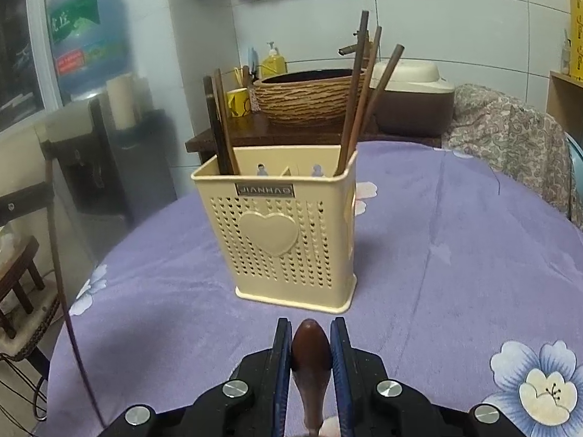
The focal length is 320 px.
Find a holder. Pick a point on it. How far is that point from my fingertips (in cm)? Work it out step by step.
Where the fingertips would meet: pixel (313, 335), depth ~ 12.9 cm
Holder: pixel (289, 228), depth ~ 27.5 cm
Forward = object depth - fingertip depth = 27.5 - 12.9 = 14.6 cm
Right of the fingertips ~ -1.9 cm
Down from the fingertips ~ -5.2 cm
Straight-line distance = sqrt(forward**2 + right**2 + down**2) = sqrt(14.6**2 + (-1.9)**2 + (-5.2)**2) = 15.6 cm
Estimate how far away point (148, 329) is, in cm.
33.0
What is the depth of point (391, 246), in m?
0.40
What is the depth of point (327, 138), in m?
0.83
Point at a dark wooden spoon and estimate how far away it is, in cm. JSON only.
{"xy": [310, 348], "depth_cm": 10.4}
